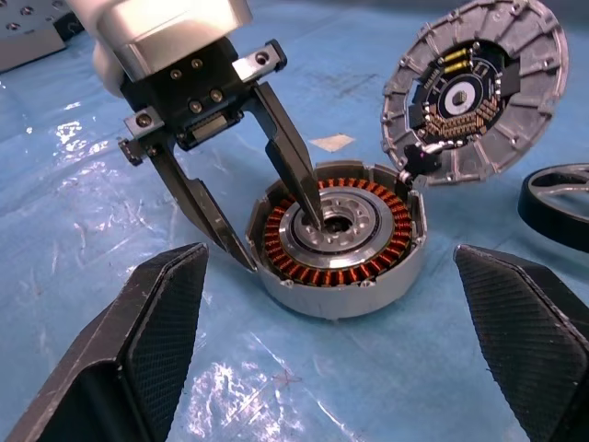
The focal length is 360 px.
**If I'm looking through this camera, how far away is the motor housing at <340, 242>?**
17.9 centimeters

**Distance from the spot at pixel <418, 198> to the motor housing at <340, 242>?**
4.5 centimeters

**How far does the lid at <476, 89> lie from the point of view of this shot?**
16.4 centimeters

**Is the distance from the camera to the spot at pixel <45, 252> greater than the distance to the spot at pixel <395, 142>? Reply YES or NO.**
YES

